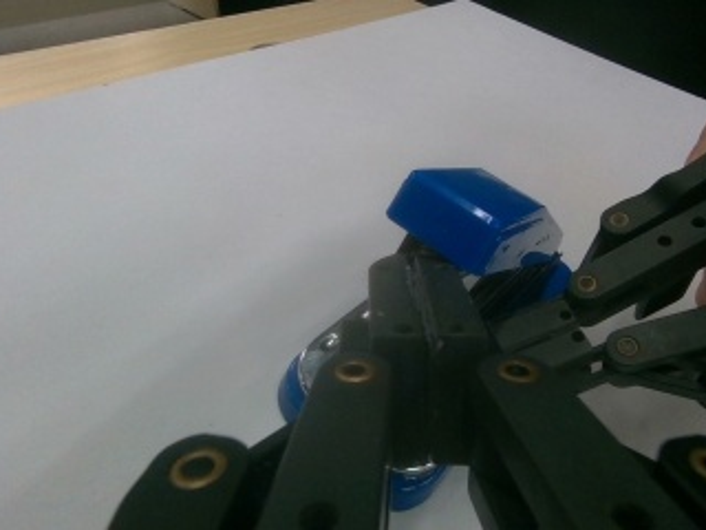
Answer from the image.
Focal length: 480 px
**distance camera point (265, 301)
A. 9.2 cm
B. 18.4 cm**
B

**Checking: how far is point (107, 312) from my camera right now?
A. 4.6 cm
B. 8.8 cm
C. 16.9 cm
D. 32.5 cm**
C

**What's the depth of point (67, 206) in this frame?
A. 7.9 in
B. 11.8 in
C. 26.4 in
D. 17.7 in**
A

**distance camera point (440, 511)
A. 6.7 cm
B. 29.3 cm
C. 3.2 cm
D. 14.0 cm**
D

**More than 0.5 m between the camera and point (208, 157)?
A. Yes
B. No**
B

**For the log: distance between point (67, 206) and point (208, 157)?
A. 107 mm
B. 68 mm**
B

